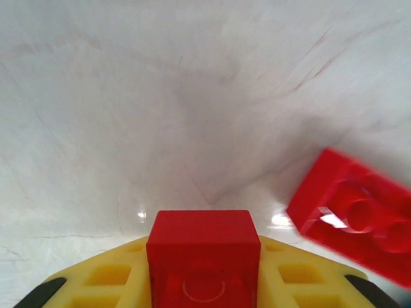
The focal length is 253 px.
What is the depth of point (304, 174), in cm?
10.5
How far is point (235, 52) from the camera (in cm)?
9.5
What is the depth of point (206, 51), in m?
0.095
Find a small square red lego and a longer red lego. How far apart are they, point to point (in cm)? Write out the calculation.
Small square red lego: at (203, 256), depth ≈ 7.1 cm
Longer red lego: at (356, 218), depth ≈ 8.7 cm
Offset across the image ≈ 5.4 cm
Depth offset = 8.7 − 7.1 = 1.6 cm
Straight-line distance = √(offset across the image² + depth offset²) = √(5.4² + 1.6²) = 5.6 cm
